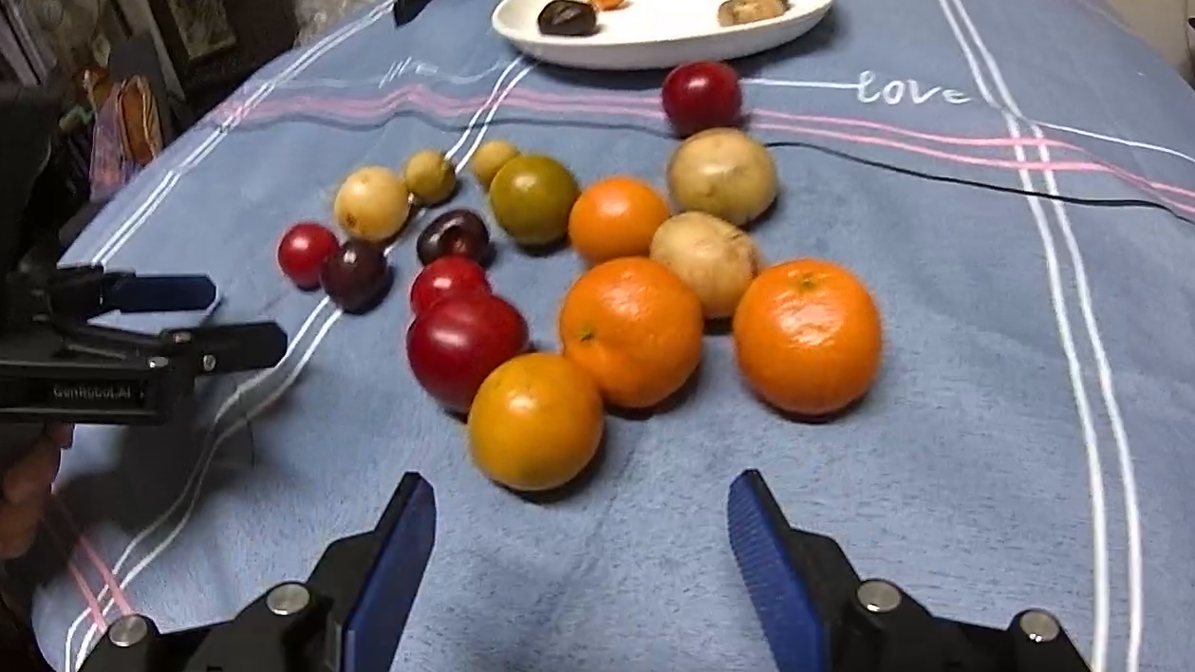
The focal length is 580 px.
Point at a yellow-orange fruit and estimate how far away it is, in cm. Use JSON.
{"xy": [535, 421], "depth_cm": 14.8}
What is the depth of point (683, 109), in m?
0.264
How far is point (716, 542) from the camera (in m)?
0.148
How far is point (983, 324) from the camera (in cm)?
17.1
